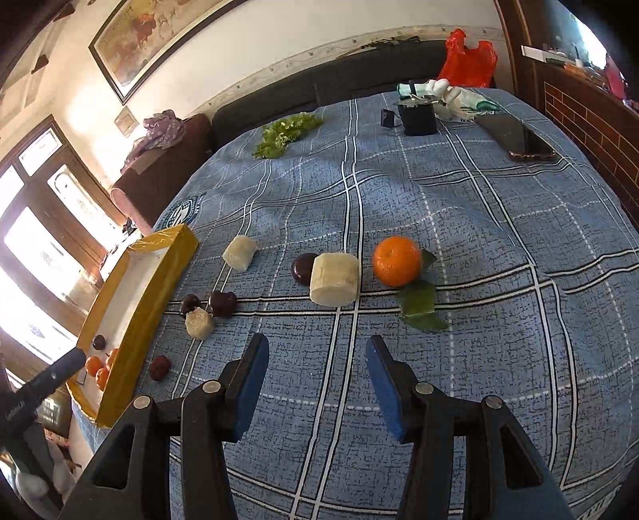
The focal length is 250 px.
**Question:** How far is the spot at pixel (122, 273) from me, looking through this camera?
**Answer:** around 39.6 centimetres

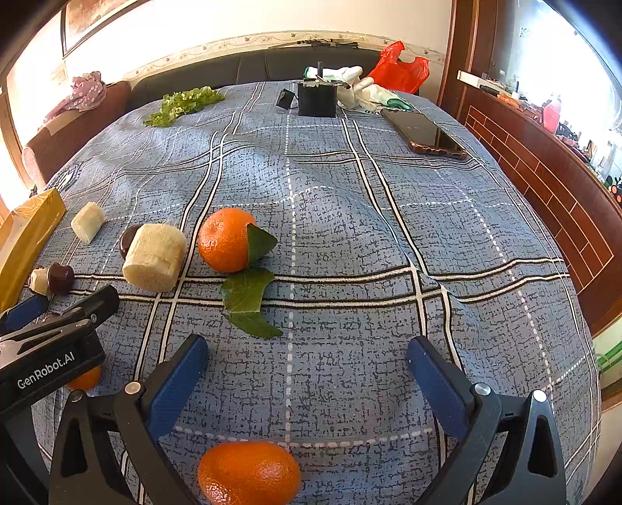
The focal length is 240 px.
**Question:** How far is the spot at pixel (250, 344) from me, looking through this camera?
**Answer:** around 11.2 centimetres

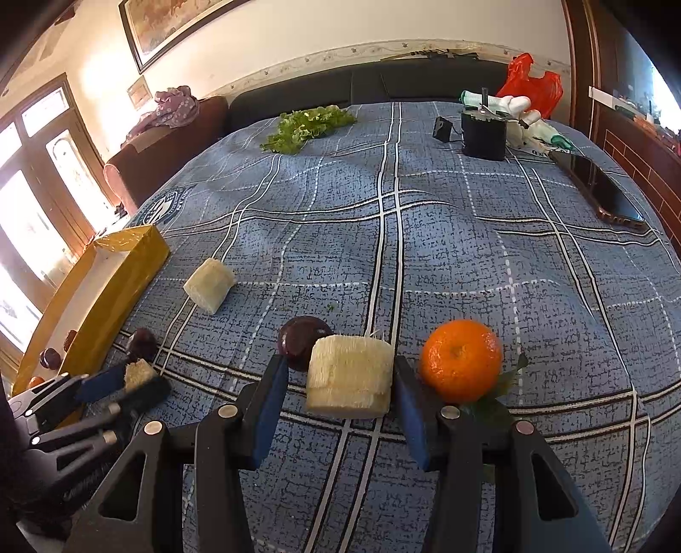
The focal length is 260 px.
**Question:** How far is the spot at pixel (261, 492) from me, looking through this camera?
**Answer:** around 9.6 centimetres

